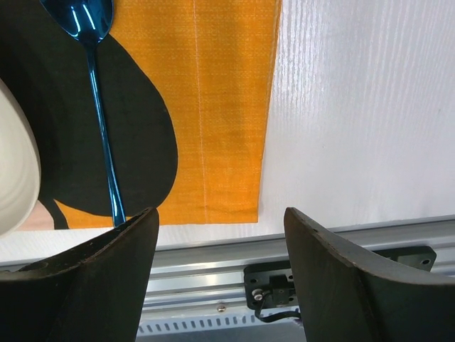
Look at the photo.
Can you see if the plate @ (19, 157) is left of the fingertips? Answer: Yes.
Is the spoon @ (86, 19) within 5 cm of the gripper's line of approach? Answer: No.
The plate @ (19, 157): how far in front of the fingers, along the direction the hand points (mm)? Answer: 56 mm.
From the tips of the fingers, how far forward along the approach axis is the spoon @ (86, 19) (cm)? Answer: 8.7 cm.
